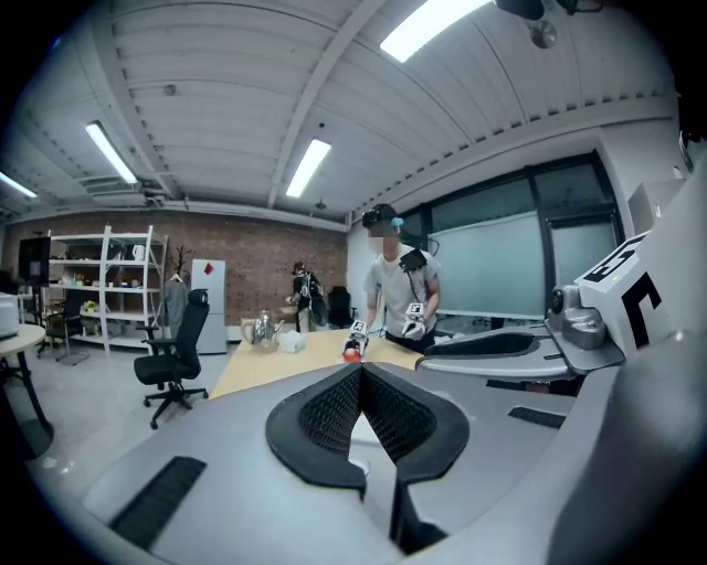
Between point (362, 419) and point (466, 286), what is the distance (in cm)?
227.7

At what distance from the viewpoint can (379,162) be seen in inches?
81.68

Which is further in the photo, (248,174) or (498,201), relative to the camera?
(248,174)

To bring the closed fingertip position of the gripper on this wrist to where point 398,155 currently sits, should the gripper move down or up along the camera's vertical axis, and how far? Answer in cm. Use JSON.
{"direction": "up", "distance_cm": 172.6}

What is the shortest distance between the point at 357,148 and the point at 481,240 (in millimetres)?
2006

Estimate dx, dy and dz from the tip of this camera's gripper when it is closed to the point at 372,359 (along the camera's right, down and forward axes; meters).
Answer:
(0.066, 0.367, 0.731)

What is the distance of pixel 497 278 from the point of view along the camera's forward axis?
5.740 feet

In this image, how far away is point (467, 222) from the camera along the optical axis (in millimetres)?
2126

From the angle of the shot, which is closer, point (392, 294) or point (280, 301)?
point (392, 294)

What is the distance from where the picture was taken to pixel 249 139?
56.67 inches

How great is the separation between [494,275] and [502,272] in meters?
0.107

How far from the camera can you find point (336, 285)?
3.924 m

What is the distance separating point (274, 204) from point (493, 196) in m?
3.874

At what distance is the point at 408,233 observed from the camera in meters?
3.023

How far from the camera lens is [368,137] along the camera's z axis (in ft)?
5.288

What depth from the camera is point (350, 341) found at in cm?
84.7

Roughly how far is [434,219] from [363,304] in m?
2.125

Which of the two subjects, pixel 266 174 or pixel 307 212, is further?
pixel 307 212

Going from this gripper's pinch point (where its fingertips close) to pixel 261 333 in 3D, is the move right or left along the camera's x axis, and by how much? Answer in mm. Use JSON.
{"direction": "left", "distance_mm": 562}

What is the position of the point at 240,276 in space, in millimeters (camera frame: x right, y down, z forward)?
(-2251, -76, 2795)

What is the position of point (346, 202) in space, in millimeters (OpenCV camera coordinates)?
(-258, -1615, 3270)

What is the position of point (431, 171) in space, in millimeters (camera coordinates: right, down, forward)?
(1030, -1552, 2027)

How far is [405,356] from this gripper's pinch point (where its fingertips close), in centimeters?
87.7

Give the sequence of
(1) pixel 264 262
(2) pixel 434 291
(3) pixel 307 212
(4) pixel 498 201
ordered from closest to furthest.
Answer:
(2) pixel 434 291, (4) pixel 498 201, (1) pixel 264 262, (3) pixel 307 212

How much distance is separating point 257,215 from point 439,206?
10.709 feet

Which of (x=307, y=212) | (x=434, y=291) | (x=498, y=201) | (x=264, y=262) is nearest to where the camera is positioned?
(x=434, y=291)

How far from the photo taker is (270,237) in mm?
3134
